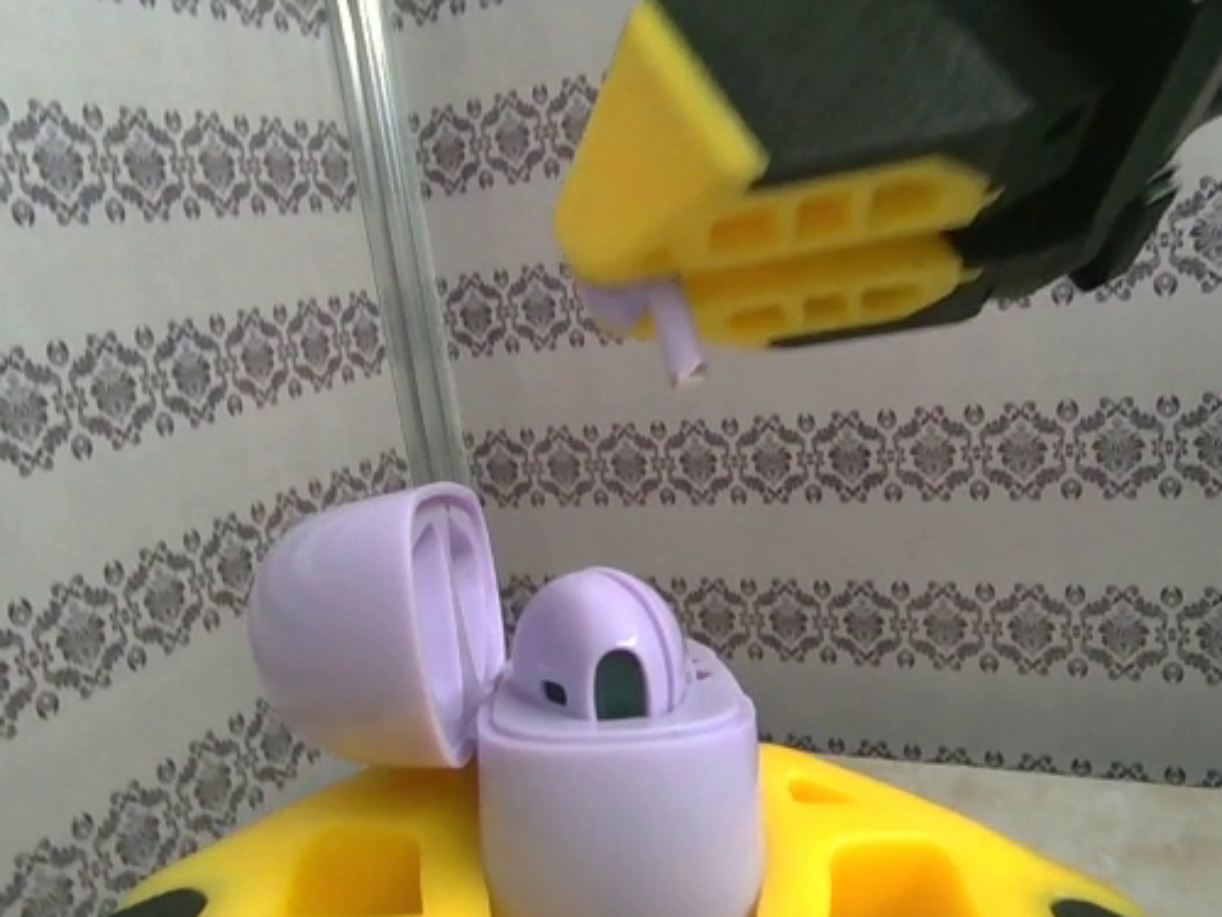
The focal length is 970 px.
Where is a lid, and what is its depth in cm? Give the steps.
Position in the image: (377, 624)
Edges: (355, 502), (399, 765)
Apparent size = √((399 − 355)² + (765 − 502)²) = 267 px
True size ≈ 2.0 cm
Distance from the camera = focal length × true size ÷ apparent size = 970 × 2.0 ÷ 267 = 7.3 cm
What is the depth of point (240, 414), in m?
0.670
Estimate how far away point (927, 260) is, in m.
0.158
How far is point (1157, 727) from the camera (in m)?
0.666
